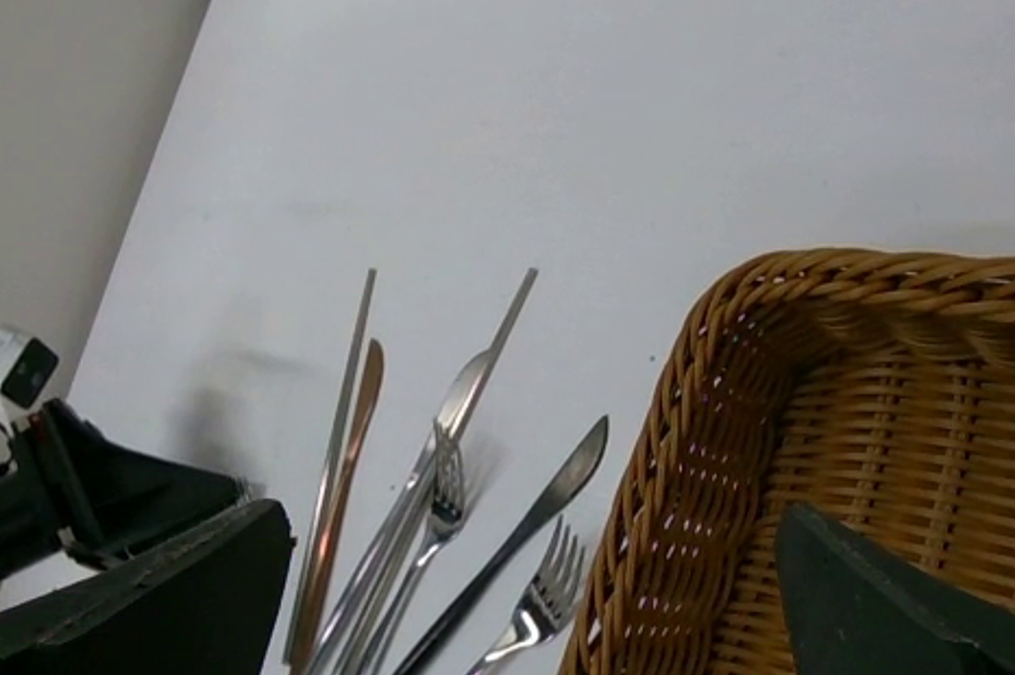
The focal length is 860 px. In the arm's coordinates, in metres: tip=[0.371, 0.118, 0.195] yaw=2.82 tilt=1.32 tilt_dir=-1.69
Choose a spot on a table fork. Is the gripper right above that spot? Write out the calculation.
Table fork: at (545, 610)
Spot straight below the gripper: (888, 625)
Error right in the image ≈ -0.143 m
Error up in the image ≈ 0.018 m
Image right, in the arm's axes = (cos(yaw), sin(yaw)) = (cos(2.82), sin(2.82)) = (-0.949, 0.316)
Image up, in the arm's axes = (-sin(yaw), cos(yaw)) = (-0.316, -0.949)
Move = error right × image right + error up × image up = -0.143 × (-0.949, 0.316) + 0.018 × (-0.316, -0.949) = (0.130, -0.062) m
Goal = tip + move = (0.371, 0.118) + (0.130, -0.062) = (0.501, 0.056) m
Distance to move = √(0.130² + (-0.062)²) = 0.144 m
Lined up (within 0.02 m)? 0.144 ≥ 0.02, so no
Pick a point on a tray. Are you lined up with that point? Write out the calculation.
Tray: at (989, 414)
Spot straight below the gripper: (888, 625)
Error right in the image ≈ 0.043 m
Error up in the image ≈ 0.060 m
Image right, in the arm's axes = (cos(yaw), sin(yaw)) = (cos(2.82), sin(2.82)) = (-0.949, 0.316)
Image up, in the arm's axes = (-sin(yaw), cos(yaw)) = (-0.316, -0.949)
Move = error right × image right + error up × image up = 0.043 × (-0.949, 0.316) + 0.060 × (-0.316, -0.949) = (-0.060, -0.043) m
Goal = tip + move = (0.371, 0.118) + (-0.060, -0.043) = (0.311, 0.075) m
Distance to move = √((-0.060)² + (-0.043)²) = 0.074 m
Lined up (within 0.02 m)? 0.074 ≥ 0.02, so no
